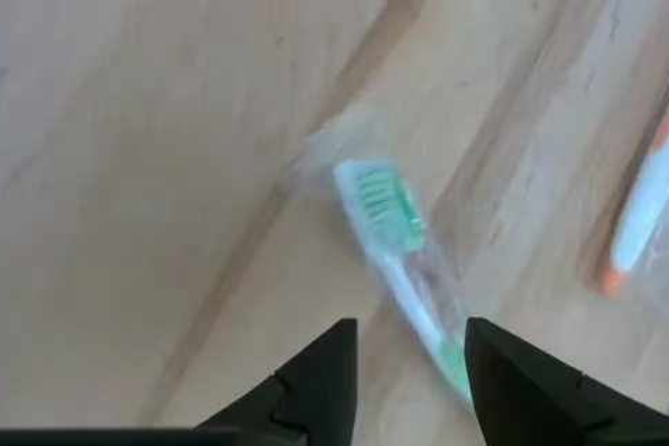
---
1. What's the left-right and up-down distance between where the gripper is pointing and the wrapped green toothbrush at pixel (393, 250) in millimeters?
2 mm to the left; 8 mm up
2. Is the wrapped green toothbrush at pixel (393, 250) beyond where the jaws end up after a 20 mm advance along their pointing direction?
Yep
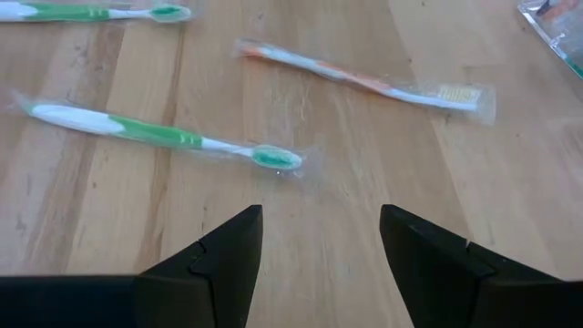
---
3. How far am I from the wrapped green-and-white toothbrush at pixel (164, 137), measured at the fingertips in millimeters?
130 mm
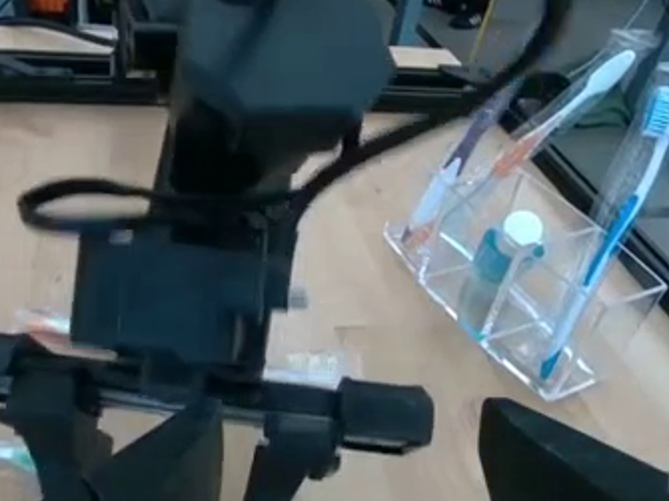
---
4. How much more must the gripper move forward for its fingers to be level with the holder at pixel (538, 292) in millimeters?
288 mm
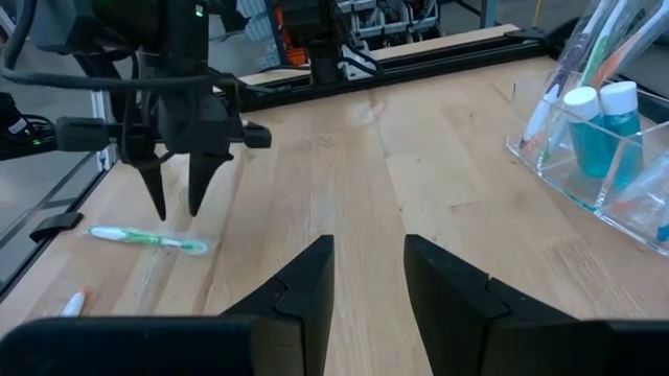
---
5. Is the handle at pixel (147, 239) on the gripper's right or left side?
Left
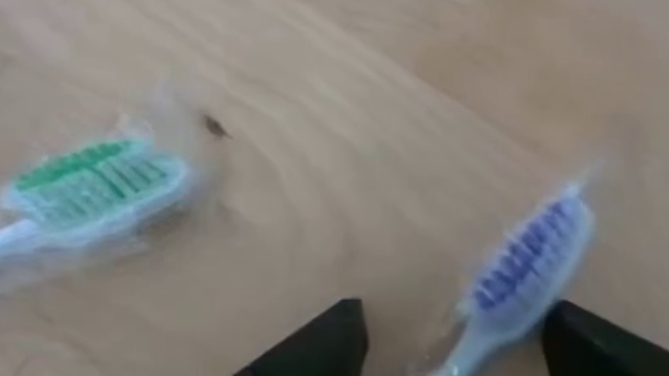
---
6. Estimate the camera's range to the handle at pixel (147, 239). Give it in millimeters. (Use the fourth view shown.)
376 mm
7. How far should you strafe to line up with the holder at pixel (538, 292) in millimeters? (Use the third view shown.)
145 mm to the right
